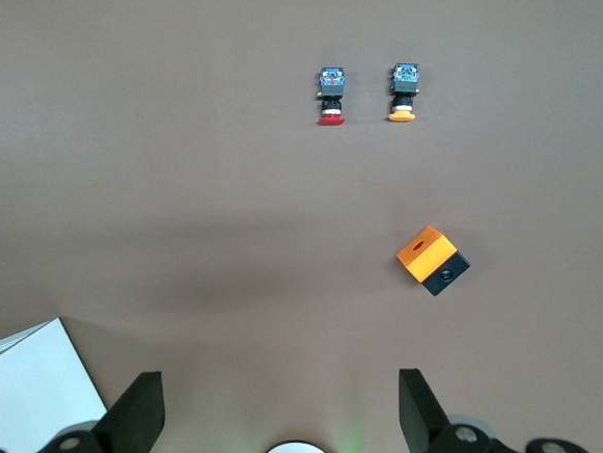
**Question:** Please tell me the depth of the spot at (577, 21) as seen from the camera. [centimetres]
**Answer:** 57.8 centimetres

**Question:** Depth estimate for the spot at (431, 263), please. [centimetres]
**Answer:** 58.1 centimetres

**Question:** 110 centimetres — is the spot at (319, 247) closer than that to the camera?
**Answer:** Yes

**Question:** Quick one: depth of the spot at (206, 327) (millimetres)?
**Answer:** 692 millimetres

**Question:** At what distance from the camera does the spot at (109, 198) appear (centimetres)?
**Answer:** 65.4 centimetres

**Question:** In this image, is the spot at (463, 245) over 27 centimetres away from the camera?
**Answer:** Yes

